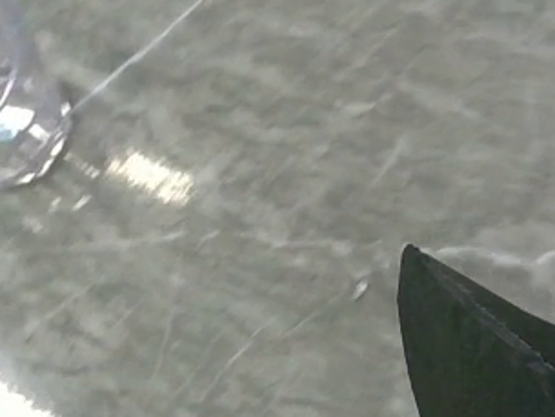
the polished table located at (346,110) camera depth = 340 mm.
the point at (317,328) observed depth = 323 mm.
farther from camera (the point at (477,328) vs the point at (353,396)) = The point at (353,396).
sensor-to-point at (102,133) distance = 341 mm.
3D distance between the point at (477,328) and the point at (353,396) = 222 mm.
